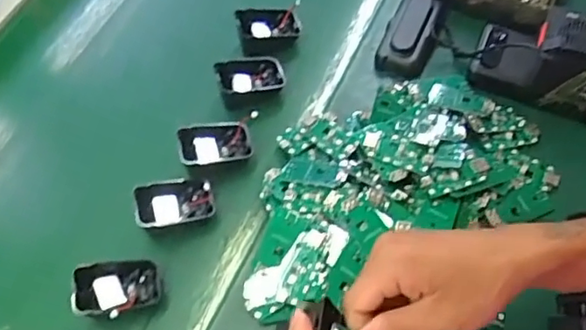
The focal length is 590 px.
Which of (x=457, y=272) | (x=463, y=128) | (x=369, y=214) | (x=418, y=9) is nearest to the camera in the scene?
(x=457, y=272)

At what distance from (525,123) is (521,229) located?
0.780 feet

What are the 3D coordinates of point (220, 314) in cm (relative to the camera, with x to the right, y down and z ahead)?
(-6.1, 12.7, 50.4)

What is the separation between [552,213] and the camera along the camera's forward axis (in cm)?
54.2

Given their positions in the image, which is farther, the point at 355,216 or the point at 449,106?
the point at 449,106

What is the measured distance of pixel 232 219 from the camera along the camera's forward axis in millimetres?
564

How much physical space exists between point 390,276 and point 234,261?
0.689 ft

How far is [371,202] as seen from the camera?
523 millimetres

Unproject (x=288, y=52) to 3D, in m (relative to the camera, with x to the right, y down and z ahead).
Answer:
(-0.005, -0.123, 0.654)

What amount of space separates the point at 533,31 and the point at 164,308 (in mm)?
476

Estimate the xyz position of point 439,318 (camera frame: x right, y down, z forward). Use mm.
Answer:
(87, 91, 346)

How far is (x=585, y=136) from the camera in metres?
0.595

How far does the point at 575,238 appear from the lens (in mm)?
372

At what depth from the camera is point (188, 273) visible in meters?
0.544

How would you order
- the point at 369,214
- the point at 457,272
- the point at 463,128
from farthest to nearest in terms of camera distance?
the point at 463,128, the point at 369,214, the point at 457,272

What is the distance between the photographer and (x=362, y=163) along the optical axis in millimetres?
554

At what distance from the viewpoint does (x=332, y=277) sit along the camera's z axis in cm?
49.3

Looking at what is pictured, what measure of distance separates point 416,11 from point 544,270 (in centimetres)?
36.6

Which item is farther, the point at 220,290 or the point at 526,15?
the point at 526,15

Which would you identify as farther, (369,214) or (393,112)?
(393,112)

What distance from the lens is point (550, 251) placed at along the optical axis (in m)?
0.363

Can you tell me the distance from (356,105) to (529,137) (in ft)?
0.578

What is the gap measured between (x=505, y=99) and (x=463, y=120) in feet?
0.239
